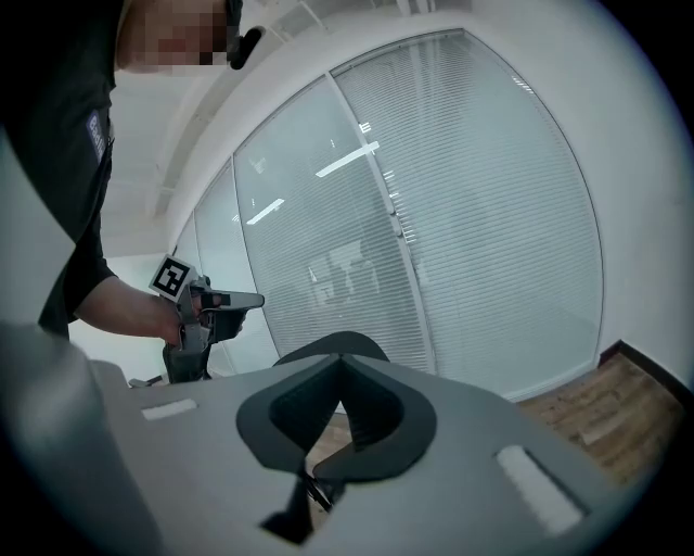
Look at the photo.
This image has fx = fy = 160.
The spot at pixel (320, 234) is at a depth of 36 inches.
A straight line from the spot at pixel (386, 136) to the spot at pixel (281, 256) would be 38 inches long.
In this photo, of the spot at pixel (281, 256) and the spot at pixel (258, 310), the one closer to the camera is the spot at pixel (281, 256).
In terms of distance to the camera, between the spot at pixel (214, 240) and the spot at pixel (386, 136) the larger belongs to the spot at pixel (214, 240).
The z-distance from the camera to the spot at pixel (288, 268) is 41 inches.
The camera is separated from the spot at pixel (251, 315) by 52 inches.
distance from the spot at pixel (258, 310) to the spot at pixel (288, 268) is roughly 21 inches
